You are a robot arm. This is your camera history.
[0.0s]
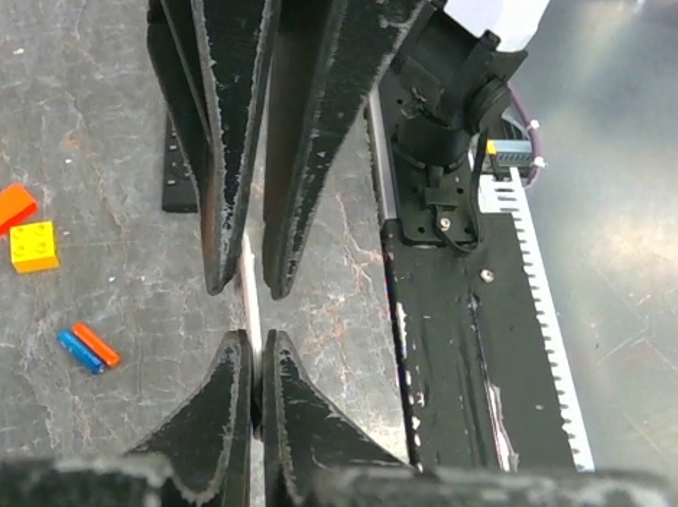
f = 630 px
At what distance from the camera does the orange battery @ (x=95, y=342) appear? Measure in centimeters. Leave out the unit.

45.3

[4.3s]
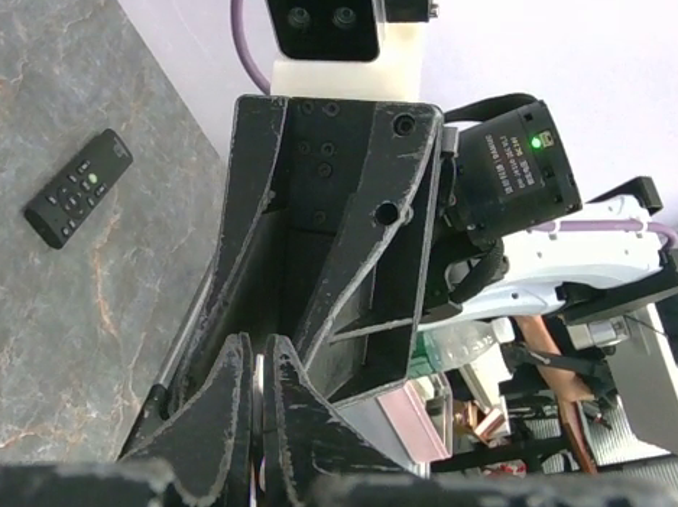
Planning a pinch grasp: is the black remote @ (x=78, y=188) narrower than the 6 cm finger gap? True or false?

true

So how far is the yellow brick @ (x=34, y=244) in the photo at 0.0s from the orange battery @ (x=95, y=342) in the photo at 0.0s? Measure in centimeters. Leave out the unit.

9.2

